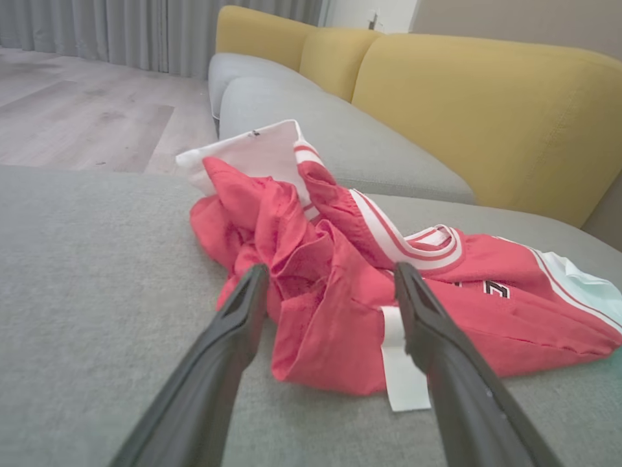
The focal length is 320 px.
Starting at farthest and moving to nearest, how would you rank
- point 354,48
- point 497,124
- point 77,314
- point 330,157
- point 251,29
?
point 251,29 > point 354,48 > point 497,124 > point 330,157 > point 77,314

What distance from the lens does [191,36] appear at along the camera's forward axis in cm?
304.0

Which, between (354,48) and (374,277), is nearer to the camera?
(374,277)

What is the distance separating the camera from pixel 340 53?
5.562ft

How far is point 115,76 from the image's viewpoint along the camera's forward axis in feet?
8.258

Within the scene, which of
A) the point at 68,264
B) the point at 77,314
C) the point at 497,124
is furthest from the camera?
the point at 497,124

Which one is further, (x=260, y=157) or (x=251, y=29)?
(x=251, y=29)

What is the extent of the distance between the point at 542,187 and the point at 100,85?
8.459 ft

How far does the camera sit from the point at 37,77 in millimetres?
2073

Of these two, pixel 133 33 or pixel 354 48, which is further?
pixel 133 33

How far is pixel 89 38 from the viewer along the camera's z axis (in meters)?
2.881

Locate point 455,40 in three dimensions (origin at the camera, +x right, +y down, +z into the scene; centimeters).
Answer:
(46.0, -61.6, 99.5)

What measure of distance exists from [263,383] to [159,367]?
2.08 inches

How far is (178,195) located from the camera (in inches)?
12.69

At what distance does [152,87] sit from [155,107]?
23.43 inches

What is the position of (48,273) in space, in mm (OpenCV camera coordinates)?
(-161, 25, 198)

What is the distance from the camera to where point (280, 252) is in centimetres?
17.9

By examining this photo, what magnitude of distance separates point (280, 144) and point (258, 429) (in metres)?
0.176

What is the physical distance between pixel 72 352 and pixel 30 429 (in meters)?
0.038

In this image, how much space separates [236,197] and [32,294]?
128mm

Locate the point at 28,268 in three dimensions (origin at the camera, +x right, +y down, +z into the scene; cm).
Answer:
(-17.4, 2.2, 19.8)

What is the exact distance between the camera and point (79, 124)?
1.485 metres

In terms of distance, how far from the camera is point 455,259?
0.267m
